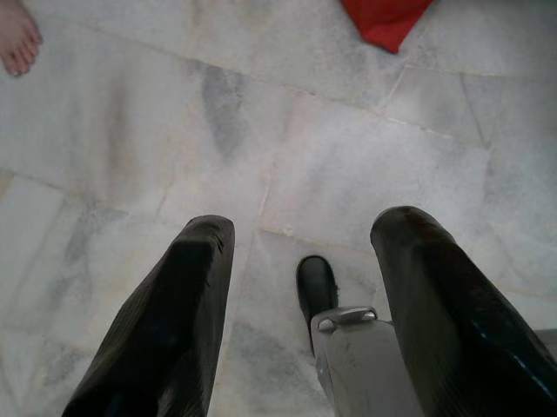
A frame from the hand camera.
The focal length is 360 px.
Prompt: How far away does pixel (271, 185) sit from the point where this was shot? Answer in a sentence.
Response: The depth of pixel (271, 185) is 0.67 m.

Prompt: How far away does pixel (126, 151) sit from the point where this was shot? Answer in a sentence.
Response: The depth of pixel (126, 151) is 0.69 m.

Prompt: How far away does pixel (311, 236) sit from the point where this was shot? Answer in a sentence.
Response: The depth of pixel (311, 236) is 0.66 m.

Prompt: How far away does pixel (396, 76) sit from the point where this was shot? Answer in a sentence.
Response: The depth of pixel (396, 76) is 0.67 m.

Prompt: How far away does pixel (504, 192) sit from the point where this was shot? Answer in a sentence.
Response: The depth of pixel (504, 192) is 0.65 m.

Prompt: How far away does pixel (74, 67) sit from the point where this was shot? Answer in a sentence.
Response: The depth of pixel (74, 67) is 0.71 m.

